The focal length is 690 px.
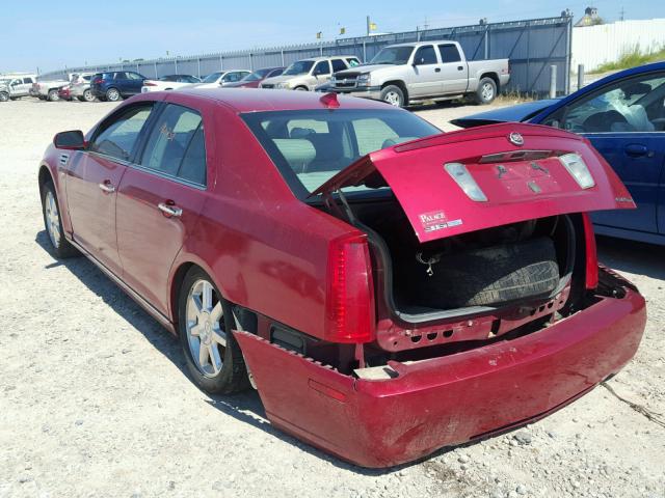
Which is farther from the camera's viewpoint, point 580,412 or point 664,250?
point 664,250

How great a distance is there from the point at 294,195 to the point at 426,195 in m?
0.75

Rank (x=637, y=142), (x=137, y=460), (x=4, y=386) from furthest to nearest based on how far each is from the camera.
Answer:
(x=637, y=142) > (x=4, y=386) > (x=137, y=460)

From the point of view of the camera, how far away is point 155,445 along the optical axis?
3189 millimetres

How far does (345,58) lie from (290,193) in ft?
74.6

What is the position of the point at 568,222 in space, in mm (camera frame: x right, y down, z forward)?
(1145, -128, 3352)

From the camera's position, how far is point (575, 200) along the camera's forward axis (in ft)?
9.12

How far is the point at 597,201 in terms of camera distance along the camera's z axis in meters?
2.84

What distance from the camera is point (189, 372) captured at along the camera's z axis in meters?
3.91

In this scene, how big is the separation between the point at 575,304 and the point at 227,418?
1844mm

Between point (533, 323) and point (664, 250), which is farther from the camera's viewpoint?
point (664, 250)

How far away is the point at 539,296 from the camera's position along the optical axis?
3096mm

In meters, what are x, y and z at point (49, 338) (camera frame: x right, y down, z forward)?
(-1.85, 0.59, 4.51)

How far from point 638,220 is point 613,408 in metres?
2.37

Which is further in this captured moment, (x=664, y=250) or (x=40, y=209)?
(x=40, y=209)

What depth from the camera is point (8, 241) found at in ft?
23.7

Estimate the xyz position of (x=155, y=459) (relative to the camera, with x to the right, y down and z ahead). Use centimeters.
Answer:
(-79, 94, 308)

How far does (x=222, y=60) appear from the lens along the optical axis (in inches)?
1719

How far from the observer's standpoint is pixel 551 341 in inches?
117

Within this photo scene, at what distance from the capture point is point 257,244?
9.93 ft

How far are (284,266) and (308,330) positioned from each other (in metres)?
0.29

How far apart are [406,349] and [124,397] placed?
1.69 metres

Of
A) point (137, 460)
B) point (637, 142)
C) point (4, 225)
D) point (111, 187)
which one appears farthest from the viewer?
point (4, 225)
